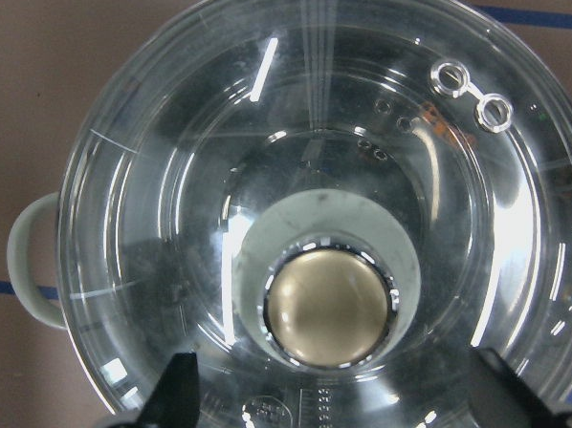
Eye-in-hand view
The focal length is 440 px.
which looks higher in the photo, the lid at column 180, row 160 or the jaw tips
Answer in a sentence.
The lid at column 180, row 160 is higher in the photo.
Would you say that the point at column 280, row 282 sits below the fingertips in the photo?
No.
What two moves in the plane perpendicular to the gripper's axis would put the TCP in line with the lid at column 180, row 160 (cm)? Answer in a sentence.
The in-plane displacement from the gripper axis to the lid at column 180, row 160 amounts to 7.9 cm to the left and 6.9 cm up.
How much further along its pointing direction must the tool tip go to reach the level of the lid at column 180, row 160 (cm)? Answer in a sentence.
To be level with the lid at column 180, row 160, the gripper must still advance 10.3 cm.
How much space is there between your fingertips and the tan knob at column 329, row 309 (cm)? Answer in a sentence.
Right now, the tan knob at column 329, row 309 is 3.3 cm from the gripper tips.
